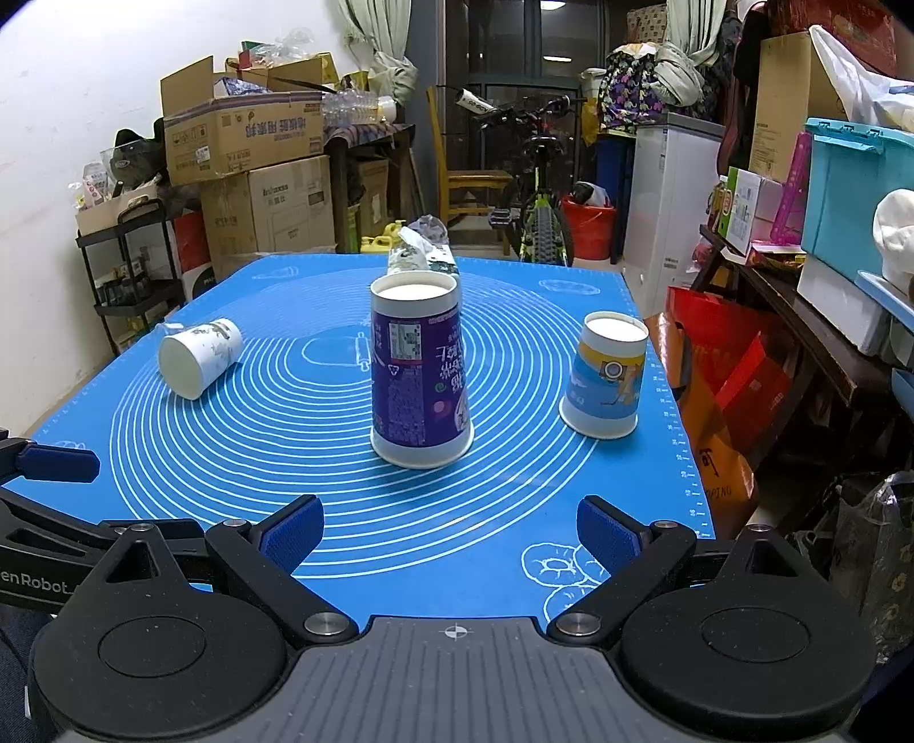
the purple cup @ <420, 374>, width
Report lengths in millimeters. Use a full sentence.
The purple cup @ <420, 374> is approximately 61 mm in width.
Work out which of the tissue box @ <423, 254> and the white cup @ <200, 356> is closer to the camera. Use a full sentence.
In the comparison between the tissue box @ <423, 254> and the white cup @ <200, 356>, the closer to the camera is the white cup.
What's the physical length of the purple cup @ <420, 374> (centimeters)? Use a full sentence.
At full length, the purple cup @ <420, 374> measures close to 14.2 cm.
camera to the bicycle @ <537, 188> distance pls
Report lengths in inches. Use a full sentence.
The depth of the bicycle @ <537, 188> is 45.6 in.
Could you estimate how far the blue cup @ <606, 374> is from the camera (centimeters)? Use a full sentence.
The distance between the lens and the blue cup @ <606, 374> is 30.3 cm.
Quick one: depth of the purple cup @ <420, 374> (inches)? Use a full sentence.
Measured from the camera, the purple cup @ <420, 374> is 10.5 in away.
